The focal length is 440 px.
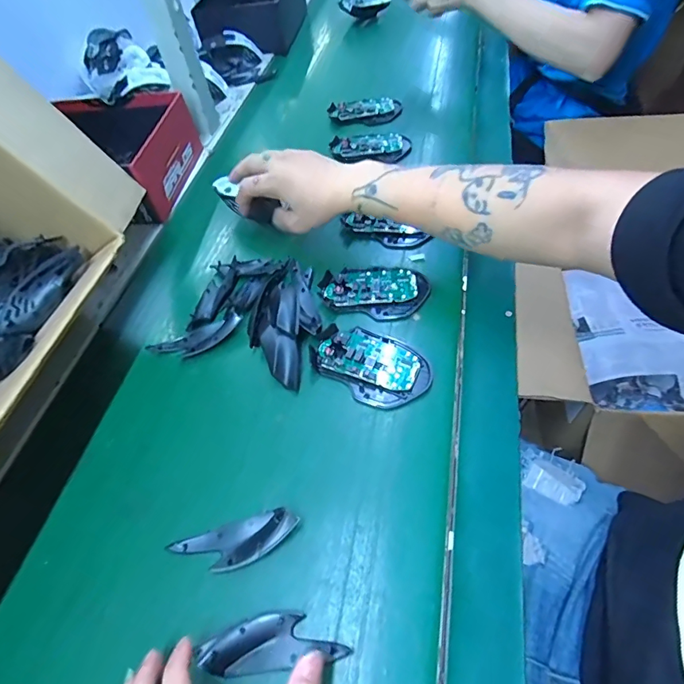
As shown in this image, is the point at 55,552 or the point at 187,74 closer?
the point at 55,552

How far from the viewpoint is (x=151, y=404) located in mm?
421

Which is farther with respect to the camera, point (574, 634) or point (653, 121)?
point (653, 121)

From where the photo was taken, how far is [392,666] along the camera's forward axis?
29.1 cm

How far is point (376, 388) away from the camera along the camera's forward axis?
410 millimetres

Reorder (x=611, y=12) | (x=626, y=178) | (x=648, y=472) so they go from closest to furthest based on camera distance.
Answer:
(x=626, y=178)
(x=611, y=12)
(x=648, y=472)

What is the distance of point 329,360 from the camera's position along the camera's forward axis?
0.42 m

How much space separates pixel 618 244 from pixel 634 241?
1.0cm

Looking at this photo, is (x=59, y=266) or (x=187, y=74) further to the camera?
(x=187, y=74)

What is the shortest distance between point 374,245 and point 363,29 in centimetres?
64.8

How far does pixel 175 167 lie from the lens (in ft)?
2.05

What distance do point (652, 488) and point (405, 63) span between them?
92.2cm

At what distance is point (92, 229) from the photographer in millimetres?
404

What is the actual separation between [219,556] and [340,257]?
14.37 inches

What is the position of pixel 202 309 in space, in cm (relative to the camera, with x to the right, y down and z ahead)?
(-15.7, -3.7, 49.1)

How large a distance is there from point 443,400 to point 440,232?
161 millimetres

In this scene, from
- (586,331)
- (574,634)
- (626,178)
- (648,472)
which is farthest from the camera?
(586,331)

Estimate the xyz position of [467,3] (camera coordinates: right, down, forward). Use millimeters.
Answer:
(199, -535, 691)

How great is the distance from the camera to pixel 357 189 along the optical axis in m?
0.44

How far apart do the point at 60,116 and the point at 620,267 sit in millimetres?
567

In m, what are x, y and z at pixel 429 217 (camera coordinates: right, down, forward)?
(0.083, -0.118, 0.416)

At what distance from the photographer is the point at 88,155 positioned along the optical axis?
48.6 cm

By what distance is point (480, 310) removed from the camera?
457 millimetres
